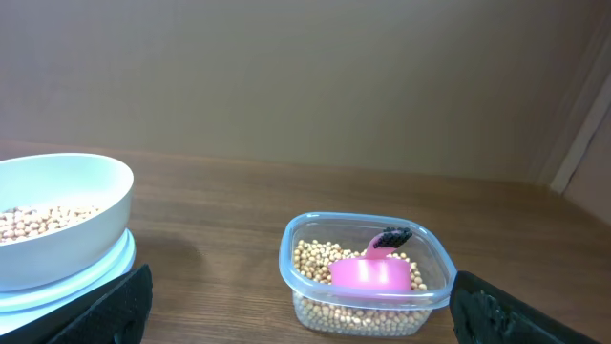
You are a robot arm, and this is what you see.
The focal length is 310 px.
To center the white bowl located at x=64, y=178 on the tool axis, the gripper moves 27 centimeters left and 8 centimeters down.
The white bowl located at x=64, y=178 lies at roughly 35 centimeters from the camera.
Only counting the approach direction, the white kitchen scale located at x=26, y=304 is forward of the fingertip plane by 11 centimeters.
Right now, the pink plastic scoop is 18 centimeters from the gripper tips.
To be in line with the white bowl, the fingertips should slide 27 centimeters left.
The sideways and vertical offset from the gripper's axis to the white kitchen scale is 23 centimeters left and 13 centimeters down.
